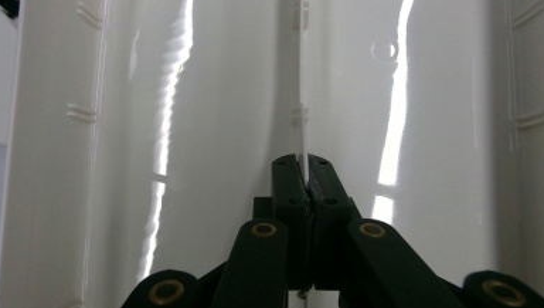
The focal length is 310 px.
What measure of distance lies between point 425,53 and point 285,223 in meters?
0.151

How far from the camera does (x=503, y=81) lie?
0.574 feet

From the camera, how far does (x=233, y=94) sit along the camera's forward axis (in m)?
0.181

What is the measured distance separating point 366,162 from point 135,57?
149 millimetres

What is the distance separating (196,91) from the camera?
182mm

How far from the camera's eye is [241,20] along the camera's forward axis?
0.600 ft

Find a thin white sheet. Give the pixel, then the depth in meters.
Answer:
[301, 95], 0.179 meters

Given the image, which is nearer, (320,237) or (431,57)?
(320,237)

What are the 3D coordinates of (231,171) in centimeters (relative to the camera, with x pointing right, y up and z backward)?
(-2.3, -1.0, -17.9)

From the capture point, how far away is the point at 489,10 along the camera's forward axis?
0.180 metres

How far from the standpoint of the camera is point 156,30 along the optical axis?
0.605 feet

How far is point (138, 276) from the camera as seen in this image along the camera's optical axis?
6.89 inches

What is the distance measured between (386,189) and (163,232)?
130 millimetres

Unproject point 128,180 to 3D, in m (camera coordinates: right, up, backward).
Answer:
(-0.084, -0.016, -0.179)

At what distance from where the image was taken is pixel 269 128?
0.587 feet

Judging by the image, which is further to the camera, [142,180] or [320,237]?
[142,180]

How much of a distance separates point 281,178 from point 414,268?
0.155 ft
